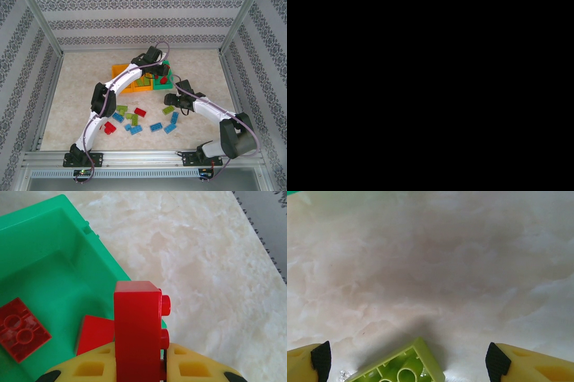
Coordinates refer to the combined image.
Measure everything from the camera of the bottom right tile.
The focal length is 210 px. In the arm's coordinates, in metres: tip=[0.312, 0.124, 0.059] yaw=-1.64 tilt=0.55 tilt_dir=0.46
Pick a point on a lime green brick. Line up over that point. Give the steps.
Lime green brick: pixel (396, 381)
Where the gripper would land: (429, 329)
Offset right in the image ≈ -0.017 m
Offset up in the image ≈ -0.029 m
Image right, in the arm's axes = (cos(yaw), sin(yaw)) = (cos(-1.64), sin(-1.64)) = (-0.069, -0.998)
Image up, in the arm's axes = (-sin(yaw), cos(yaw)) = (0.998, -0.069)
Move = offset right * image right + offset up * image up = -0.017 * (-0.069, -0.998) + (-0.029) * (0.998, -0.069) = (-0.028, 0.019) m
Target = tip + move = (0.312, 0.124) + (-0.028, 0.019) = (0.284, 0.143) m
Distance to move = sqrt((-0.028)^2 + 0.019^2) = 0.034 m
Lined up before moving (within 0.02 m)? 0.034 >= 0.02, so no
